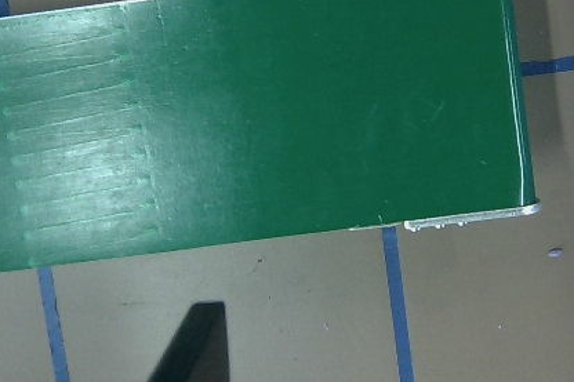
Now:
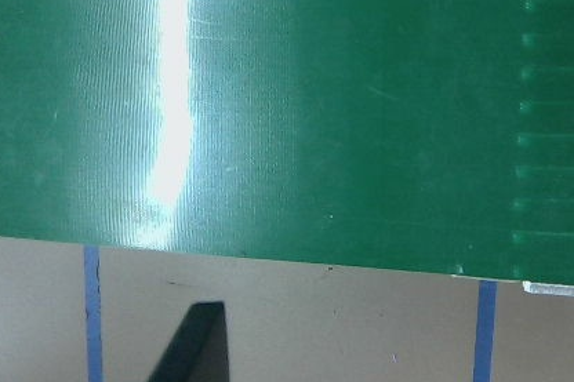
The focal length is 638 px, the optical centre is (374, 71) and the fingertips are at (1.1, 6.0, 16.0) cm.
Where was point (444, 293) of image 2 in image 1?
[355, 259]
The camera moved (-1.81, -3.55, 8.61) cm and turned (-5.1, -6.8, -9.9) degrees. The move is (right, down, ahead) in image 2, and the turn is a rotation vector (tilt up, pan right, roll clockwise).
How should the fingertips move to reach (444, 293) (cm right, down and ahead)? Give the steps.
Same point in image 1: (355, 259)
Lens distortion: small
With the camera's turn undone = (355, 259) rotated by (5.1, 6.8, 9.9) degrees = (404, 200)
Disparity in y = 200 - 293 = -93 px
Pixels from centre = 200 - 71 = 129 px
Depth = (focal length * move down - pixels from centre * move ahead) / disparity = (638 * (-3.55) - 129 * 8.61) / (-93) = (-2264.9 - 1110.69) / (-93) = -3375.59 / (-93) = 36.3 cm
Right of the camera = (x - centre x) * depth / focal length = (444 - 374) * 36.3 / 638 = 4.0 cm
Down from the camera = (y - centre y) * depth / focal length = (293 - 71) * 36.3 / 638 = 12.6 cm
From the fingertips = (right, down, depth) - fingertips = (4.0, 12.6, 36.3) - (1.1, 6.0, 16.0) = (2.9, 6.6, 20.3) cm
Between the fingers? no
